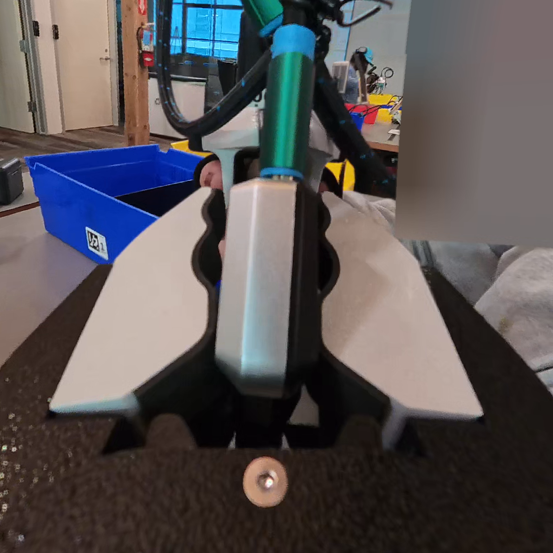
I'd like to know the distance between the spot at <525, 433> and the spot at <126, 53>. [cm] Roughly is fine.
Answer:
approximately 417 centimeters
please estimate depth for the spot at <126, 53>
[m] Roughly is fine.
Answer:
approximately 3.28 meters
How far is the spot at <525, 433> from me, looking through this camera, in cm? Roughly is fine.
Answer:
approximately 7 centimeters
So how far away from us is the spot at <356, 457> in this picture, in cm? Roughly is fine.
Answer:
approximately 6 centimeters
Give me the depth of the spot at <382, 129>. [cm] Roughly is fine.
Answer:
approximately 222 centimeters
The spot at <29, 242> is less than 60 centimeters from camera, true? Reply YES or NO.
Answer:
YES
